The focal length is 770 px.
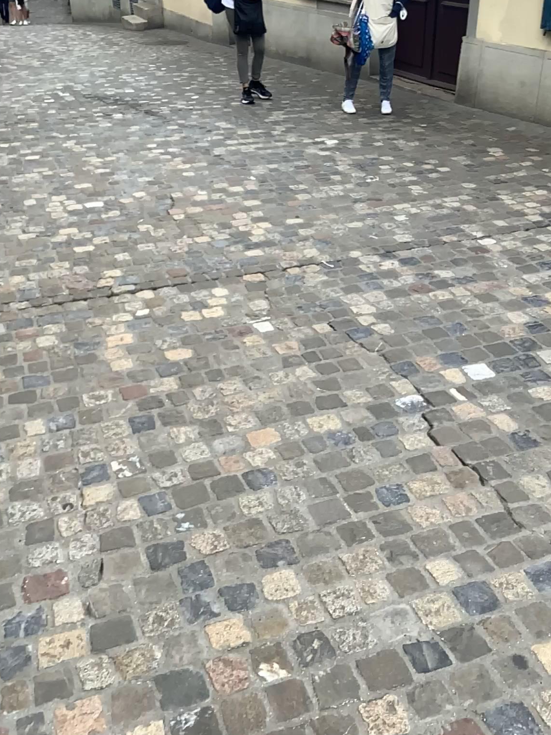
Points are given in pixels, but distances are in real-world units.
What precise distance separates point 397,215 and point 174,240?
49.9 inches

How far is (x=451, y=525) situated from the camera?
2.10m

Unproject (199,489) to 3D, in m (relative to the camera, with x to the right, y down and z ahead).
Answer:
(-0.22, 0.35, 2.23)

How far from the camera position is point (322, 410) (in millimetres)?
2575

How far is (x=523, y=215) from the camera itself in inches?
168

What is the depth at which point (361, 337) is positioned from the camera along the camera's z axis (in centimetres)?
299

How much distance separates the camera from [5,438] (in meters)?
2.45

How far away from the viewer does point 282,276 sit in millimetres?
3507

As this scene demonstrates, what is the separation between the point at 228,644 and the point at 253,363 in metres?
1.24

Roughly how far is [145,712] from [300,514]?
694 millimetres

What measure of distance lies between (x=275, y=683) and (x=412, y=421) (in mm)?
1083

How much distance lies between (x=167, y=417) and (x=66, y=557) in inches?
25.9

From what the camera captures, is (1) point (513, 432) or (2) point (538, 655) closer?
(2) point (538, 655)

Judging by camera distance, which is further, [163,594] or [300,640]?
[163,594]

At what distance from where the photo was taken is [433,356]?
9.41 ft

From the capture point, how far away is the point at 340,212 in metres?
4.32

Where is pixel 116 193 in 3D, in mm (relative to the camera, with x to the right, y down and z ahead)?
(-971, -1062, 4676)

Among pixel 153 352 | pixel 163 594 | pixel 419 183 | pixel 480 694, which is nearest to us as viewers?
pixel 480 694

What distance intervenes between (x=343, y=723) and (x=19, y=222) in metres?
3.44

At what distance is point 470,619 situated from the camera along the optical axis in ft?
5.96

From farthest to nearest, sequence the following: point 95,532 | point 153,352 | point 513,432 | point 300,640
1. point 153,352
2. point 513,432
3. point 95,532
4. point 300,640

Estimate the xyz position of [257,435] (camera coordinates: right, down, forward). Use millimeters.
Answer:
(-57, 215, 2453)

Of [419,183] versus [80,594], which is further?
[419,183]
